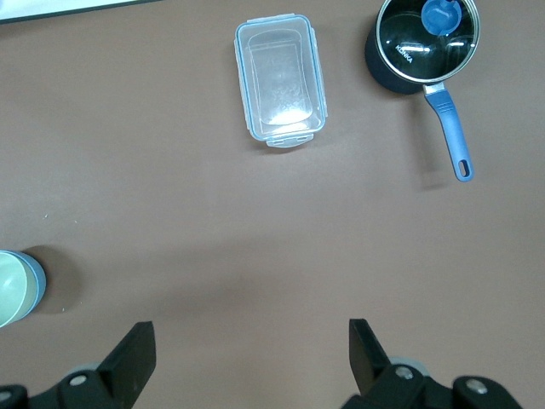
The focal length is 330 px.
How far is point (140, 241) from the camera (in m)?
0.640
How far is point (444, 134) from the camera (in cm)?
55.2
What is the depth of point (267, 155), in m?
0.632
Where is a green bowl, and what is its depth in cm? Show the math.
Pixel: (10, 288)
Opposite edges: (23, 253), (23, 317)
Span in pixels = 317 − 253 = 64 px
Real span ≈ 11.6 cm
Distance from the camera = focal length × real span / span in pixels = 330 × 11.6 / 64 = 59.8 cm
